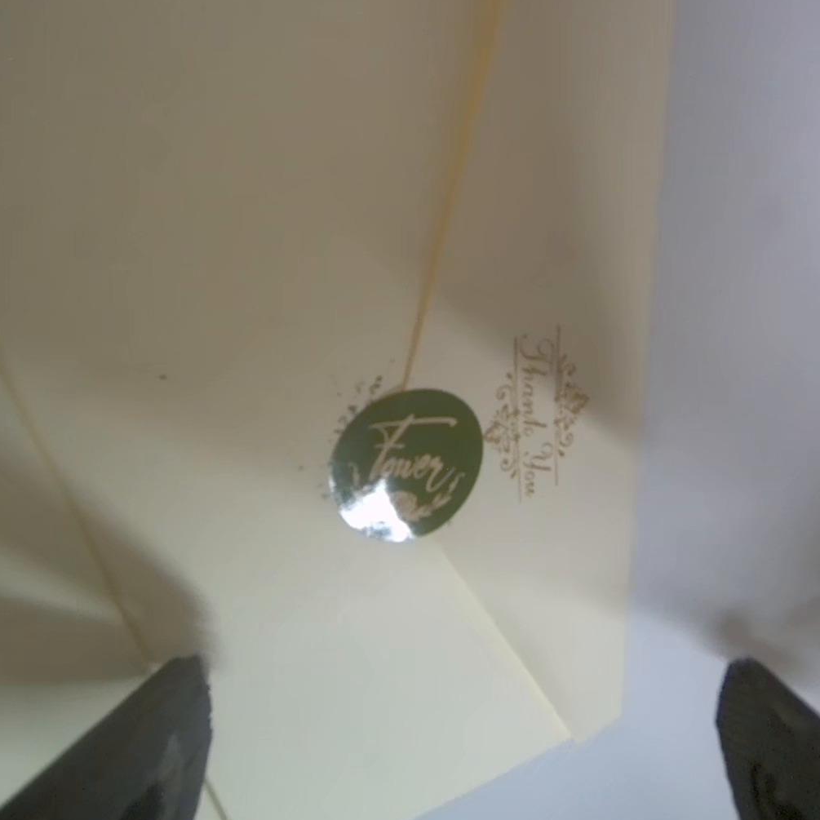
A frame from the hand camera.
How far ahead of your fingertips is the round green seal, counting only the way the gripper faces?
2.7 cm

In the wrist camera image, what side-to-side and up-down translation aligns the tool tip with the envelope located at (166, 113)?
3.8 cm to the left, then 8.5 cm up

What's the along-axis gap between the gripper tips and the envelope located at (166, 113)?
1.5 cm

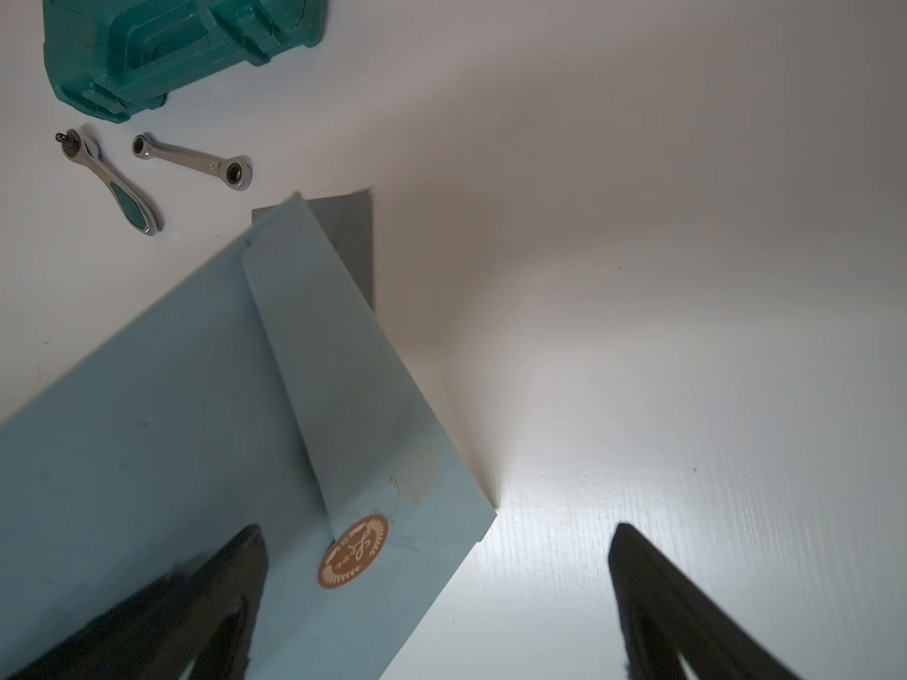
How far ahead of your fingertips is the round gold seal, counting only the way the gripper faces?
2.9 cm

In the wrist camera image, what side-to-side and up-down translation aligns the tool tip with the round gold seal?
3.1 cm to the left, then 4.4 cm down

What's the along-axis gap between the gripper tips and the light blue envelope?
2.0 cm

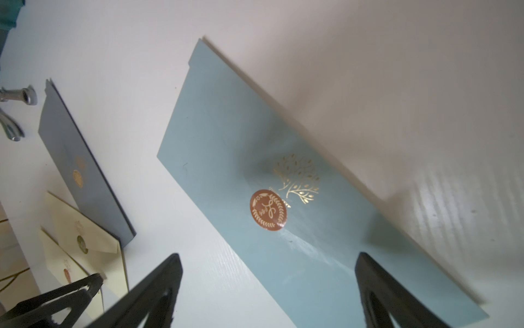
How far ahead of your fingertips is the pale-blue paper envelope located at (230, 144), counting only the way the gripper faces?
6.7 cm

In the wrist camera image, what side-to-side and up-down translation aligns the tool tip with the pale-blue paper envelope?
2.8 cm to the left, then 3.6 cm up

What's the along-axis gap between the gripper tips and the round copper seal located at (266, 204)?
4.6 cm

